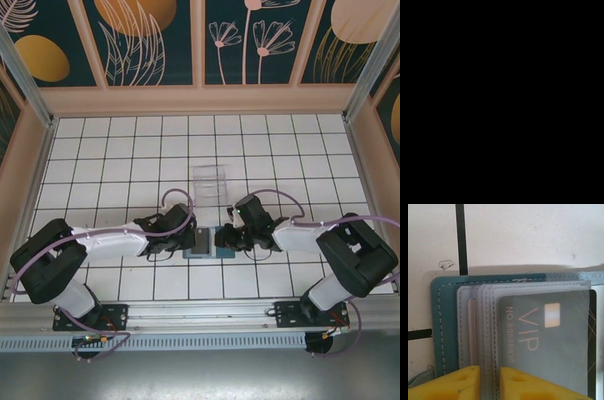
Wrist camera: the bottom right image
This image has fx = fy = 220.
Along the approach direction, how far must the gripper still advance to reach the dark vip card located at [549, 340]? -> About 1.4 cm.
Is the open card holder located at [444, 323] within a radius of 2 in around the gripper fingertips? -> yes
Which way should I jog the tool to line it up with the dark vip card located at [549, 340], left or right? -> It's right for the dark vip card located at [549, 340].
